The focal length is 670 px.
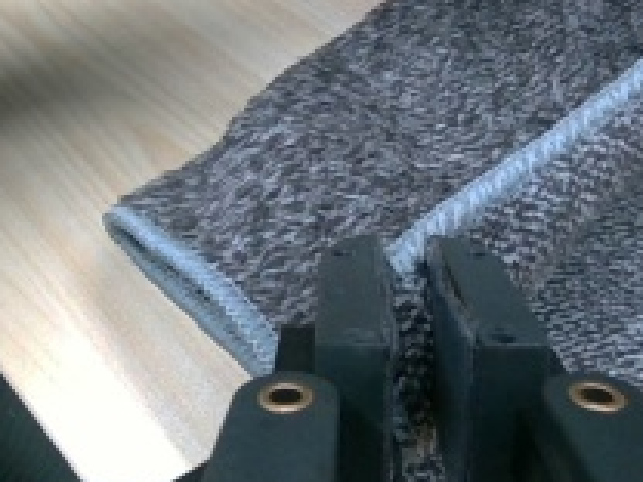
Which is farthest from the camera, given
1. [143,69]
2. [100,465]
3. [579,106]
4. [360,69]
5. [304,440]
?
[143,69]

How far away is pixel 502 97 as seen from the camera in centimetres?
17.7

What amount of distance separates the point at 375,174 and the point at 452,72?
42 millimetres

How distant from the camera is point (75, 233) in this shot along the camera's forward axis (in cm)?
18.2

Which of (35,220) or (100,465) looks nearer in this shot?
(100,465)

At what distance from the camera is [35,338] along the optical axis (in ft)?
0.542

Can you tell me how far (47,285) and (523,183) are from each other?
0.393 feet

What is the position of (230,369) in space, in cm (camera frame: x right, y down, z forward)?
(-2.1, 3.0, 15.5)

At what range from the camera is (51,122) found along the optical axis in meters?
0.207

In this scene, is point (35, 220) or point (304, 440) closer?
point (304, 440)

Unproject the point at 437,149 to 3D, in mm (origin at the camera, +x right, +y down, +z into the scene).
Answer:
(30, -23, 171)

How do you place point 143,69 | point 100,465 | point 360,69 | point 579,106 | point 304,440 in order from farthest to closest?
point 143,69 → point 360,69 → point 579,106 → point 100,465 → point 304,440

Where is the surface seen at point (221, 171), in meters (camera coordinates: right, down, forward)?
(-0.025, -0.018, 0.172)

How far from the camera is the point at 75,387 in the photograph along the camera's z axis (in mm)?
157

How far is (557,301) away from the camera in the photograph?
144 mm

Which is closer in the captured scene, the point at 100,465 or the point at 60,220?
the point at 100,465

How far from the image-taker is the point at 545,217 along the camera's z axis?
144 mm

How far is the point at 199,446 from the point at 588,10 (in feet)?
0.521

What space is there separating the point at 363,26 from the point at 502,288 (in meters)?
0.138

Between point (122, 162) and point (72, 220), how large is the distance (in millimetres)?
22

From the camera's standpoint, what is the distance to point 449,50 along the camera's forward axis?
191 millimetres

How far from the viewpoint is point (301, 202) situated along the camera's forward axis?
0.533 feet

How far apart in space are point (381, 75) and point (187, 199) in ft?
0.217
